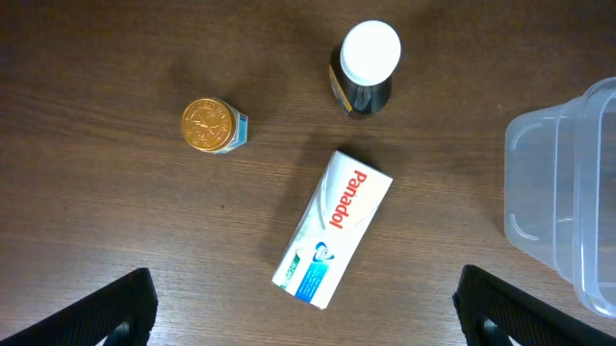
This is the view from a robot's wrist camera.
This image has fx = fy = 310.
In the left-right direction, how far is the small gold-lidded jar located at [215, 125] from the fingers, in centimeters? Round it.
left 7 cm

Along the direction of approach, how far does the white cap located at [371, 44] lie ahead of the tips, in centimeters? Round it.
10 cm

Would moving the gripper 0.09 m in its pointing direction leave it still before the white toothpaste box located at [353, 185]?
yes

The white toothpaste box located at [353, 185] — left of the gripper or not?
no

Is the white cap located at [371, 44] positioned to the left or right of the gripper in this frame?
right

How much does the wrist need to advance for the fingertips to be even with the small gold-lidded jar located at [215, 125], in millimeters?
148 mm

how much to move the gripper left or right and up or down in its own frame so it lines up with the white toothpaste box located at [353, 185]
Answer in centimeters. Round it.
right 4 cm, down 4 cm

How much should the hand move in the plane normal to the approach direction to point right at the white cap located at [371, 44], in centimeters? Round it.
right 3 cm, up 6 cm

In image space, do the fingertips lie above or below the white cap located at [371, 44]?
below

